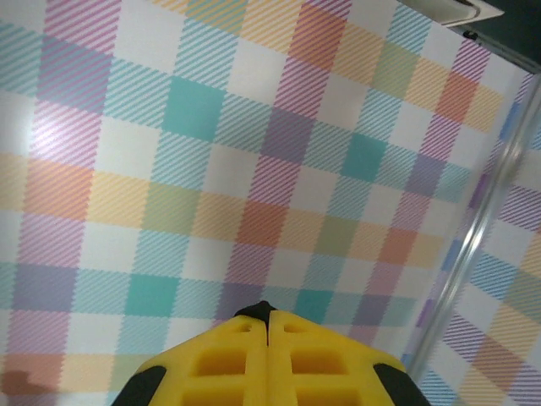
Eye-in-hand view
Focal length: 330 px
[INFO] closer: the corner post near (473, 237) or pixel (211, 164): pixel (211, 164)
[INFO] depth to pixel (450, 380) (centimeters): 83.8
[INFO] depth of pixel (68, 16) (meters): 0.451
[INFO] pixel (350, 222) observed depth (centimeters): 71.3
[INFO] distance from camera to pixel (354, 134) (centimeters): 65.0
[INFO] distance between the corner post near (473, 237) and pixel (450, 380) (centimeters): 37.0
